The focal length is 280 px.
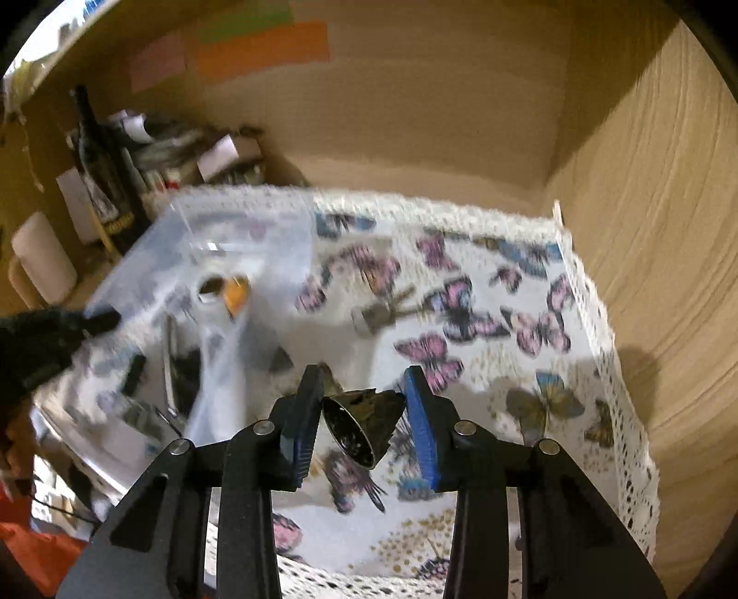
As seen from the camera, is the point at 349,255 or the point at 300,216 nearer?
the point at 349,255

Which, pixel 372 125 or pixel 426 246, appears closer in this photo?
pixel 426 246

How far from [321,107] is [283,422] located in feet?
1.288

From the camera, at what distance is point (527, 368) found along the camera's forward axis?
20.3 centimetres

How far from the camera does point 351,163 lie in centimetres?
38.0

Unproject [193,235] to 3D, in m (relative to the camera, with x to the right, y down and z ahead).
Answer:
(-0.213, -0.089, 0.306)

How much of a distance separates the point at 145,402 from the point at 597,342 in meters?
0.405

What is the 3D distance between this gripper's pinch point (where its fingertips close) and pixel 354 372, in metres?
0.082

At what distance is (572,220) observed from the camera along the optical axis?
25.6 cm

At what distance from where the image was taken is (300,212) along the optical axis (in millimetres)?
337

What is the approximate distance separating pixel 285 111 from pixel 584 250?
0.423 metres

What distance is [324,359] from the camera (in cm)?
21.6

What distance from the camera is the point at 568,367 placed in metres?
0.197

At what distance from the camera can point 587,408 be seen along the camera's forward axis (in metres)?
0.167

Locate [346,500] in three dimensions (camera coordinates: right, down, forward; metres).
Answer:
(-0.010, 0.121, 0.147)

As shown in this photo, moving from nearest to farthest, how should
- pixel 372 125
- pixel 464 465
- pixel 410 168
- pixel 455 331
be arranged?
pixel 464 465
pixel 455 331
pixel 372 125
pixel 410 168

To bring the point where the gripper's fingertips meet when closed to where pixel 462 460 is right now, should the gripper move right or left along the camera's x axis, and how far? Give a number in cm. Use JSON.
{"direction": "right", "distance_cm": 2.7}

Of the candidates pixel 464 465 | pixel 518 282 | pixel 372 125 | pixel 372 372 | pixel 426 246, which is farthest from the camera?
pixel 372 125

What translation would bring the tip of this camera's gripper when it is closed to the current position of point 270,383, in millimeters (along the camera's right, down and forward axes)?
(-70, 22, 71)

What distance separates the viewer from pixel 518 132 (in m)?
0.287

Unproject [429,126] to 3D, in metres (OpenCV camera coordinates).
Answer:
(0.090, -0.238, 0.317)

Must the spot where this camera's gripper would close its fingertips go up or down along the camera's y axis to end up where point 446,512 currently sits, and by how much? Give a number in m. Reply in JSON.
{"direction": "down", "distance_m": 0.092}

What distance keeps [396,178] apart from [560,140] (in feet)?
0.818

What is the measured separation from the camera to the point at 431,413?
0.282ft

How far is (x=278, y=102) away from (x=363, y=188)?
18.8cm

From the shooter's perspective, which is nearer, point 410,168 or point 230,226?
point 230,226

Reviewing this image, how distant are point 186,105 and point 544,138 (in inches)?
21.67
